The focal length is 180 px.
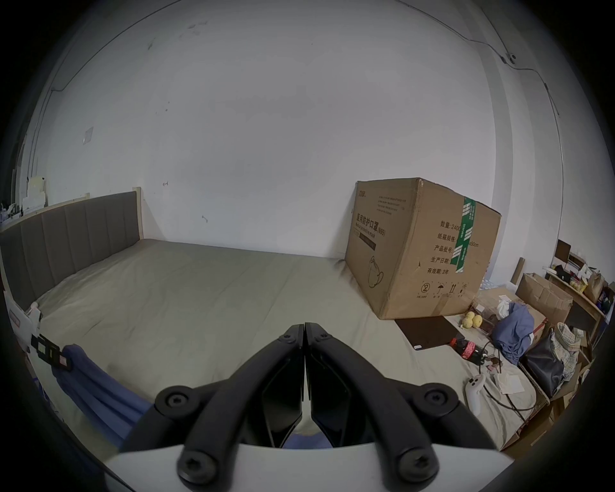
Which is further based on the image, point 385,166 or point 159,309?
point 385,166

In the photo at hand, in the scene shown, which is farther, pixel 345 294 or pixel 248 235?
pixel 248 235

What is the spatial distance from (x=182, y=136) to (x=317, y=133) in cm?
88.0

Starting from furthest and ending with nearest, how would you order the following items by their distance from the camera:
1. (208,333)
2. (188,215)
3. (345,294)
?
(188,215), (345,294), (208,333)

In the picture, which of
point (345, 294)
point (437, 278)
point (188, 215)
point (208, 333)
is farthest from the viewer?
point (188, 215)

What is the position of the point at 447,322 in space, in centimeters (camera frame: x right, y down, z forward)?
(59.0, 31.9, 57.5)

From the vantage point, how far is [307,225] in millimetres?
1106

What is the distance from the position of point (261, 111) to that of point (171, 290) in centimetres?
104.9

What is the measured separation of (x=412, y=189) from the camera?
48.7 cm

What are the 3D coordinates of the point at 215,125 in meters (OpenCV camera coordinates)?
(-0.569, -0.751, 0.871)

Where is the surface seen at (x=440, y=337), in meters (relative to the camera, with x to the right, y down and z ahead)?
(0.482, 0.330, 0.490)

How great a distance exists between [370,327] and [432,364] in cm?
24.6

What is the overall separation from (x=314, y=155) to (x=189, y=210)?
0.875 metres

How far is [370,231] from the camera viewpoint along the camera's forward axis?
81.0 cm

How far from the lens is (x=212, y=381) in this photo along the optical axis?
0.293m

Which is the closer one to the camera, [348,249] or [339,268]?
[339,268]

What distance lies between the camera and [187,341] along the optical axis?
1.242ft

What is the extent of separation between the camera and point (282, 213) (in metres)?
1.076

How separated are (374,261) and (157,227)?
142.1 cm

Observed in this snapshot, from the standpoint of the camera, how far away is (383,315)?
59.9cm

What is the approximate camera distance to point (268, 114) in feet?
2.887

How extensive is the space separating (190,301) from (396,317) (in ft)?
2.476

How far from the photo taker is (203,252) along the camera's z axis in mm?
949
